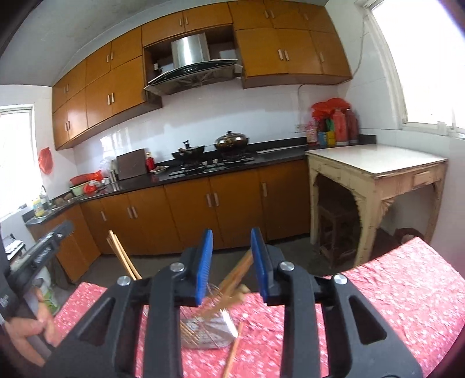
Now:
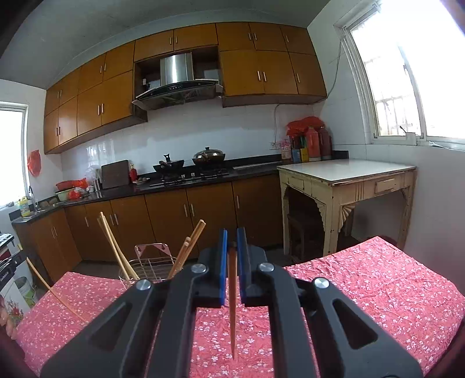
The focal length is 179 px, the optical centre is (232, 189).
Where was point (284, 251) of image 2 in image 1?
[311, 241]
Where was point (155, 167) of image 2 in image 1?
[173, 155]
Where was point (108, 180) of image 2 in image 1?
[125, 170]
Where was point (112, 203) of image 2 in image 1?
[129, 195]
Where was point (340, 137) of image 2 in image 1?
[367, 121]
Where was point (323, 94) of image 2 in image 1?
[347, 75]
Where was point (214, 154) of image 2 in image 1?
[237, 138]
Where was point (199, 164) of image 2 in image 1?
[221, 149]
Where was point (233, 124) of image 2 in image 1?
[255, 105]
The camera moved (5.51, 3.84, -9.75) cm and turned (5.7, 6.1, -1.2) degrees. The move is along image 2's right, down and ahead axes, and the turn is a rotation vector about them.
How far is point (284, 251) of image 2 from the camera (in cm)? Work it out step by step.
Match in image 1: (311, 241)
Lens distortion: too large to triangulate
Estimated depth ≈ 146.3 cm
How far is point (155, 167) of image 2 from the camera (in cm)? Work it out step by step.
Match in image 1: (173, 155)
Lens distortion: too large to triangulate
Estimated depth ≈ 152.4 cm
